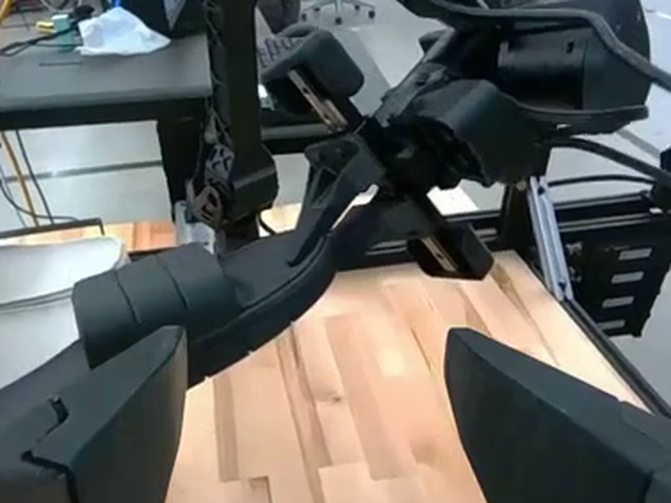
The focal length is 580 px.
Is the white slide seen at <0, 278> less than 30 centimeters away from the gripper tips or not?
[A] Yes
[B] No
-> [B]
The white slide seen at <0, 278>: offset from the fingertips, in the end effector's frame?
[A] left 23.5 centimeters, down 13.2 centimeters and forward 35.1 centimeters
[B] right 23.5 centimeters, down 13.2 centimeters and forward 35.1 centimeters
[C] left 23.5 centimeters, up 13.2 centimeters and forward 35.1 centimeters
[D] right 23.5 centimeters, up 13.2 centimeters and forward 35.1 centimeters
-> [A]
